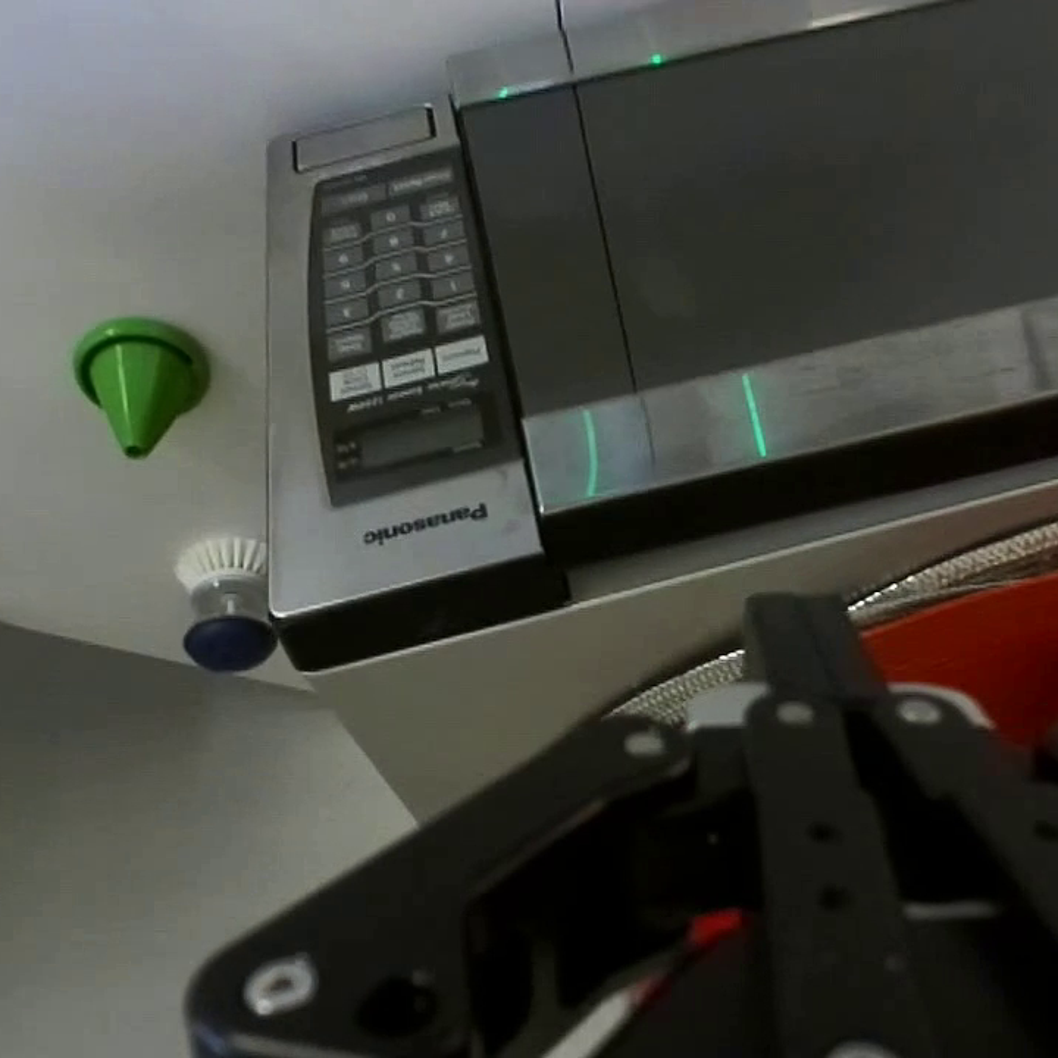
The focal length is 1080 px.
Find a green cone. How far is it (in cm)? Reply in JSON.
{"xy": [140, 365], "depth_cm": 58.8}
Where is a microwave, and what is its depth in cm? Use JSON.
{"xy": [800, 269], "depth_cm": 38.4}
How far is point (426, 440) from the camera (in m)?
0.366
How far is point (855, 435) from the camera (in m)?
0.325
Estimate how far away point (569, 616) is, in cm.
34.9
